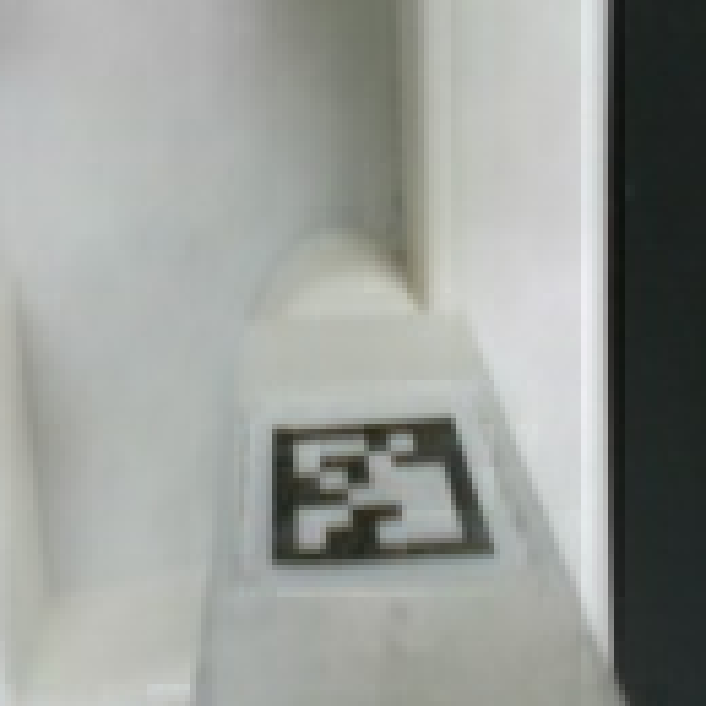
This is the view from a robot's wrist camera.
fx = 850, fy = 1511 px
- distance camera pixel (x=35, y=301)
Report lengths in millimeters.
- I'd estimate 138 mm.
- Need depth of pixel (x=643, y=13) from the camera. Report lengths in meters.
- It's 0.143 m away.
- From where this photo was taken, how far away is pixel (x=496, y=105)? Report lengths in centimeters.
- The depth is 11.4 cm.
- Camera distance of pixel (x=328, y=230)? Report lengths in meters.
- Roughly 0.141 m from the viewpoint.
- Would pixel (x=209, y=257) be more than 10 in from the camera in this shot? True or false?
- False.
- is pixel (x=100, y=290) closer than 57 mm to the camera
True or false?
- False.
